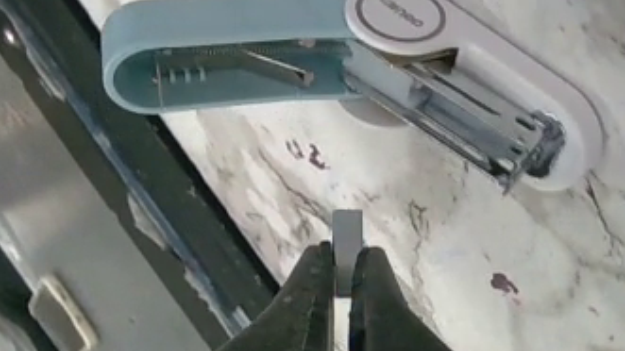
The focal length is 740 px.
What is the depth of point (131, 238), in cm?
45.5
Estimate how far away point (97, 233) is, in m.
0.509
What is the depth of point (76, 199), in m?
0.502
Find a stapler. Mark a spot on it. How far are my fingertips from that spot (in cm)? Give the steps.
Where the fingertips would meet: pixel (354, 263), depth: about 14.9 cm
Stapler: pixel (391, 46), depth: about 16.4 cm
Ahead = object depth - fingertip depth = 16.4 - 14.9 = 1.5 cm
Right of the fingertips: about 0.8 cm
Down from the fingertips: about -4.6 cm
Straight-line distance = sqrt(ahead^2 + right^2 + down^2) = sqrt(1.5^2 + 0.8^2 + (-4.6)^2) = 4.9 cm
